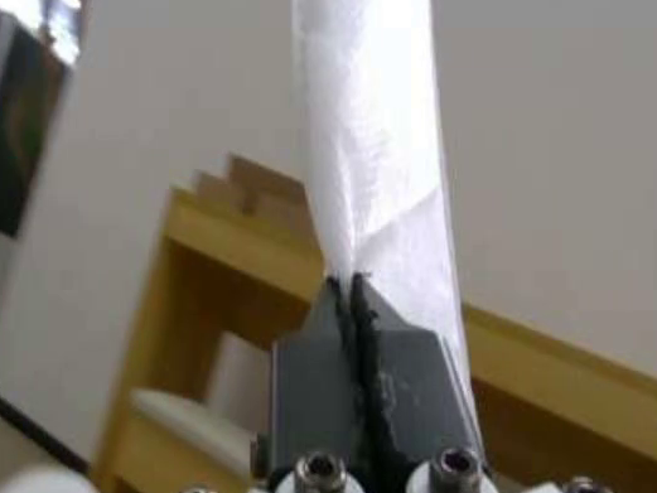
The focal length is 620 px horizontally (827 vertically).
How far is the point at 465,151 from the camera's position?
1765mm

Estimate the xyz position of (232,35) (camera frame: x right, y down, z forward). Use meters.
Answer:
(-0.328, -0.531, 2.111)

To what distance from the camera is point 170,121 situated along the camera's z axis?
215.4 cm

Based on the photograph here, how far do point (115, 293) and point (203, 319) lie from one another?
1.769ft

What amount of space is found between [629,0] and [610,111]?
22.1 centimetres

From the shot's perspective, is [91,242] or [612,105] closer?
[612,105]

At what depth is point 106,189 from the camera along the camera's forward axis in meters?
2.210

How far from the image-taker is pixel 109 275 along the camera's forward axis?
2.142 m

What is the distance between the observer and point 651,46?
1641mm

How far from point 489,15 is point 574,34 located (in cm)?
22.8

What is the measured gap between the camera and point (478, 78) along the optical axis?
1.786 meters

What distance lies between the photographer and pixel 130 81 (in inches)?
88.57

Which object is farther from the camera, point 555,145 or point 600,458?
point 555,145

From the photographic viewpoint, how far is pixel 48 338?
2.193 metres

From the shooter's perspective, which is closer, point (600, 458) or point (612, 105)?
point (600, 458)

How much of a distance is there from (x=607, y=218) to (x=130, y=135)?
156.0 centimetres

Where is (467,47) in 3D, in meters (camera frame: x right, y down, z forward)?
(0.387, -0.420, 1.811)

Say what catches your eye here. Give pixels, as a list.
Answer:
- slipper (372, 54)
